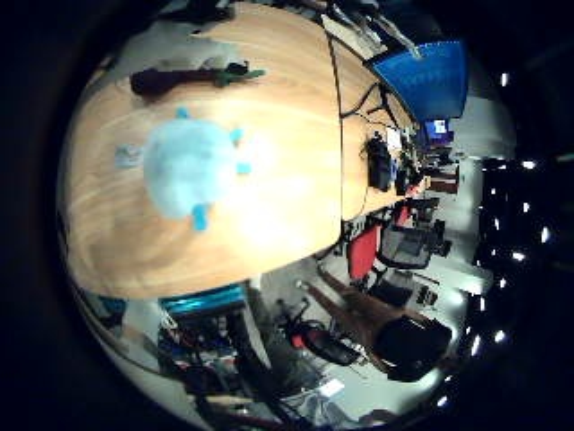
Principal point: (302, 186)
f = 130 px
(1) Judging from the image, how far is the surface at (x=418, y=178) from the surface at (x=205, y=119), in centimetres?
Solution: Roughly 110.0 centimetres in a straight line.
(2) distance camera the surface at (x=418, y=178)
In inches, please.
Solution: I'd say 28.3 inches.
